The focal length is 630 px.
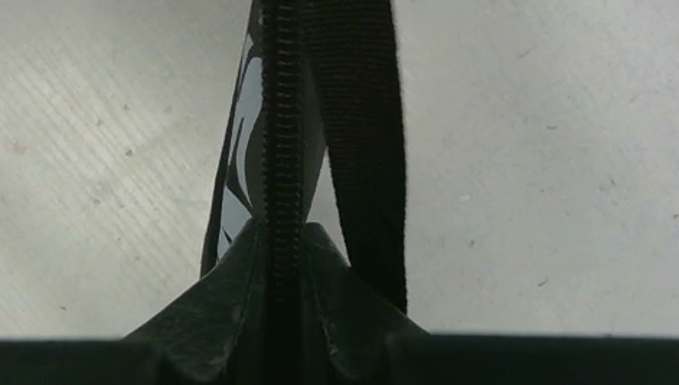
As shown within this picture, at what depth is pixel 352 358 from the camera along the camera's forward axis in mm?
72

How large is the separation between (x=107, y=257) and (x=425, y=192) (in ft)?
0.496

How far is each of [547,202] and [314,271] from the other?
21.1cm

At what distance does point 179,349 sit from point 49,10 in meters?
0.250

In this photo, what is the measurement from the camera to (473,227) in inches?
11.61

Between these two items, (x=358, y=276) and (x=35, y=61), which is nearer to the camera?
(x=358, y=276)

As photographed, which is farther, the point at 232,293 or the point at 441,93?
the point at 441,93

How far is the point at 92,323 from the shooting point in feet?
0.952

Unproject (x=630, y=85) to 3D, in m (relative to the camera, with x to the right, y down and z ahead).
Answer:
(0.133, -0.049, 0.292)

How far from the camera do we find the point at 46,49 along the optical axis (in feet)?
0.904

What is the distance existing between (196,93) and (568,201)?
0.585ft

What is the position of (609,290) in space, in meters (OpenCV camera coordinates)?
(0.125, 0.045, 0.301)

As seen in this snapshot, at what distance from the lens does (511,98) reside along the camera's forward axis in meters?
0.290

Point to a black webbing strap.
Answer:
(359,31)

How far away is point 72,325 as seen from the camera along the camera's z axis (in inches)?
11.41

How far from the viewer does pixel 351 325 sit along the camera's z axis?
0.282ft

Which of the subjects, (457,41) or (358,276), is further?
(457,41)

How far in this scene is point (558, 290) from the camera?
300 mm
